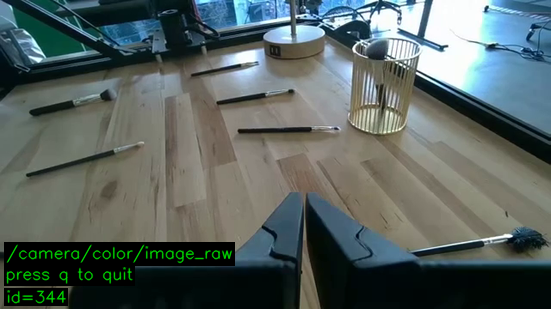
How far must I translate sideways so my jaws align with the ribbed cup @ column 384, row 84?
4.5 in right

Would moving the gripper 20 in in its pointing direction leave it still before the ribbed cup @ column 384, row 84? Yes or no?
no

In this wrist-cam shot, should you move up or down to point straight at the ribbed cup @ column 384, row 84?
up

